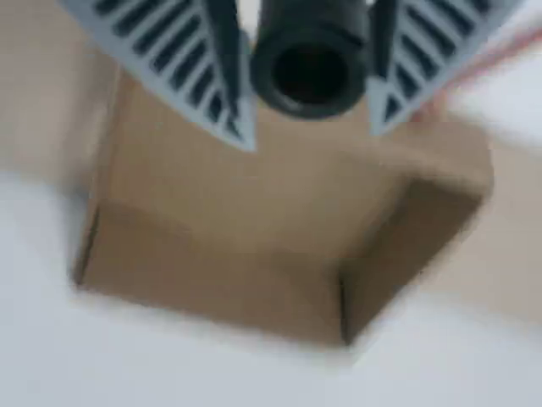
Input: How far is the spot at pixel (160,34) from where the picture was taken? No need to be exact.
Output: 0.09 m
Input: distance camera the spot at pixel (174,23)
No need to be exact.
Output: 0.09 m
Input: Need depth of the spot at pixel (176,87) from the camera. No need to be exact.
Output: 0.09 m
